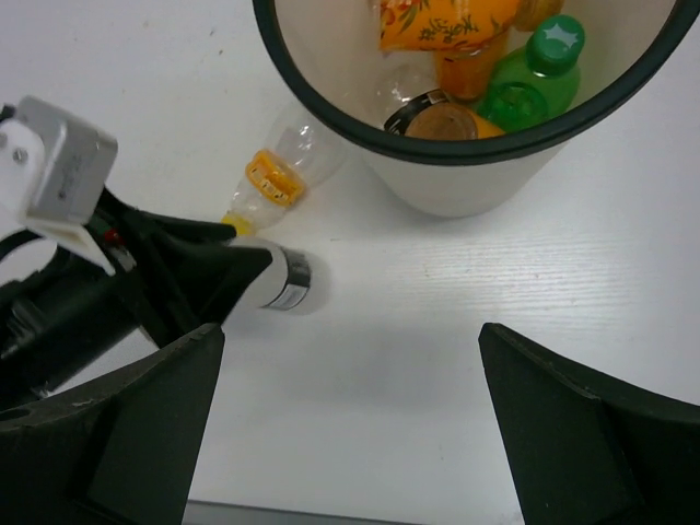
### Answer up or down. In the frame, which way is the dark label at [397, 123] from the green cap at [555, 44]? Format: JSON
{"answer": "down"}

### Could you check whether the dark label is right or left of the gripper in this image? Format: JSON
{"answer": "right"}

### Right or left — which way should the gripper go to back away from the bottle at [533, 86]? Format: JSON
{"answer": "left"}

